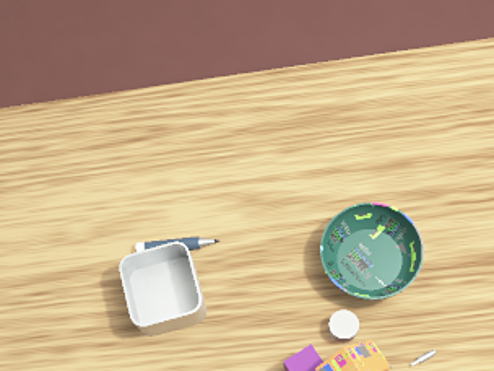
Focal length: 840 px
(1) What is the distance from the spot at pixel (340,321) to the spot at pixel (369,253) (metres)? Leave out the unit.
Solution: 0.110
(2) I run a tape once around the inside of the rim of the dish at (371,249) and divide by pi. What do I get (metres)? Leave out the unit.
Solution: 0.127
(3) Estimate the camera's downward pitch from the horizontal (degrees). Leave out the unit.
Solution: 67
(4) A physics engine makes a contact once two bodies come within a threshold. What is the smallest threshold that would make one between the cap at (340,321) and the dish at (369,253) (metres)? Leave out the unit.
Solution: 0.019
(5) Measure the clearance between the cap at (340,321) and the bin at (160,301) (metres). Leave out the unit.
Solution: 0.164
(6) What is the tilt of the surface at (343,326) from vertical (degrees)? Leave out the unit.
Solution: 89
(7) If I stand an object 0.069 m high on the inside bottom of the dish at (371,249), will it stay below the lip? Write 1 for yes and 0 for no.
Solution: 0
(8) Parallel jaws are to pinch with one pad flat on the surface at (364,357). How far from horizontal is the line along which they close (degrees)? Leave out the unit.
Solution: 33
